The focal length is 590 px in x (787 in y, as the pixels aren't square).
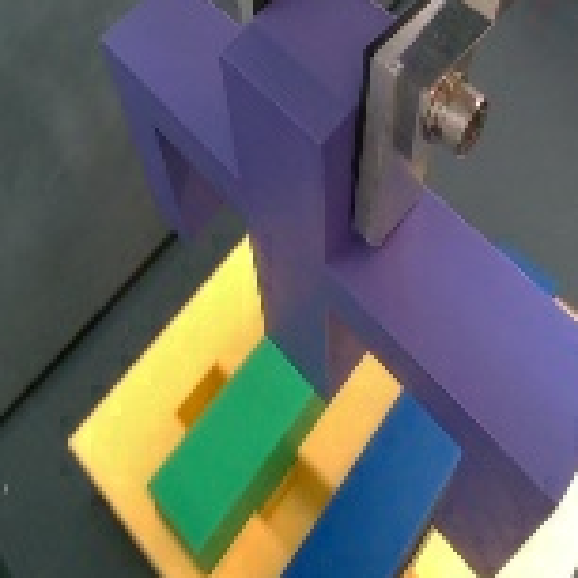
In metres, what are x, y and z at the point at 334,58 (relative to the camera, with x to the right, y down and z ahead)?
(0.010, -0.038, 0.130)

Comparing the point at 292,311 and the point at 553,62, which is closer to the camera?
the point at 292,311

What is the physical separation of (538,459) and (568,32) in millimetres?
494

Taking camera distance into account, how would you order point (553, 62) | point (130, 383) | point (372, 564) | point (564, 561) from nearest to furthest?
point (372, 564), point (564, 561), point (130, 383), point (553, 62)

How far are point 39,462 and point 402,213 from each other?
31.7cm

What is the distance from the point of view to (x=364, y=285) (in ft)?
0.478

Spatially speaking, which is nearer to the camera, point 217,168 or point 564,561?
point 217,168

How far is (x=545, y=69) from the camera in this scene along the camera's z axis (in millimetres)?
512

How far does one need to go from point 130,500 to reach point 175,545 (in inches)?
1.26

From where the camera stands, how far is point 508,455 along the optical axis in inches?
5.12

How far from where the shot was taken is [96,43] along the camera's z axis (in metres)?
0.417

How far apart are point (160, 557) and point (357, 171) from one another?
0.708ft

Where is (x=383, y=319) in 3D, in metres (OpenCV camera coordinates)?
(0.023, 0.005, 0.142)

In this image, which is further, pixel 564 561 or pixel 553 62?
pixel 553 62

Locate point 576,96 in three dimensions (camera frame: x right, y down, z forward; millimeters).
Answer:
(244, -123, 495)

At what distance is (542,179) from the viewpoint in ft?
1.500

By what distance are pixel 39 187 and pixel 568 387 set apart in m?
0.360

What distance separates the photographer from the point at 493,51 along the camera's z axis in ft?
1.731

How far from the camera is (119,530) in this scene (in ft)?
1.179

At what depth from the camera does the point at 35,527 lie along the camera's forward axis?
36.4 cm

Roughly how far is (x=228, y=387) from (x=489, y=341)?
18.7 centimetres

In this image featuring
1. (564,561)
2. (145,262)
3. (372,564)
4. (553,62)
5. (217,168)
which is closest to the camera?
(217,168)

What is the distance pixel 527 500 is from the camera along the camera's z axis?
13.4 cm
